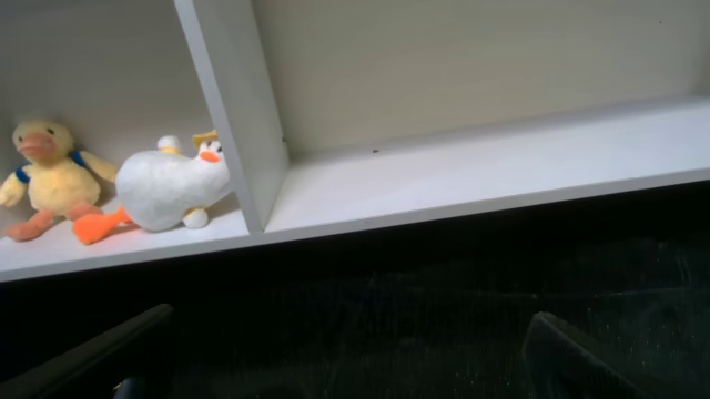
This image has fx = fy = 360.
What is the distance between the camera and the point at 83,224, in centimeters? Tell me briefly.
Seen from the camera, the point at 83,224 lies at a depth of 34.7 centimeters.
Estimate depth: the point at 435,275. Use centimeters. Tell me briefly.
From the viewpoint of this photo, the point at 435,275 is 36.3 centimeters away.
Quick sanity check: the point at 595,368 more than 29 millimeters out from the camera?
yes
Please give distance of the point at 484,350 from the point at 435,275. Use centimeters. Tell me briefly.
As the crow flies, the point at 484,350 to the point at 435,275 is 9.6 centimeters.
